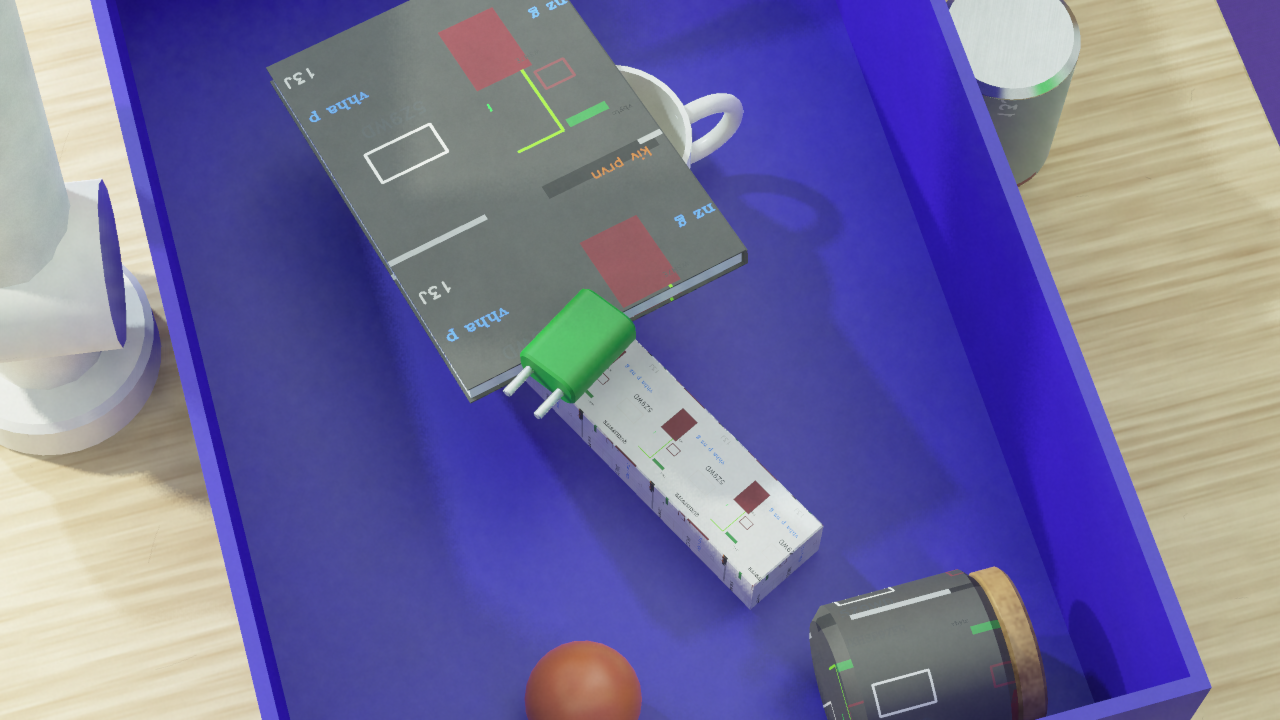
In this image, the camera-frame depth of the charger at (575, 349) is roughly 1.30 m.
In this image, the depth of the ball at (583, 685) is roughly 1.31 m.
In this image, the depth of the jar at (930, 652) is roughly 1.29 m.
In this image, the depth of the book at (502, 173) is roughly 1.38 m.
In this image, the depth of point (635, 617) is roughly 1.38 m.
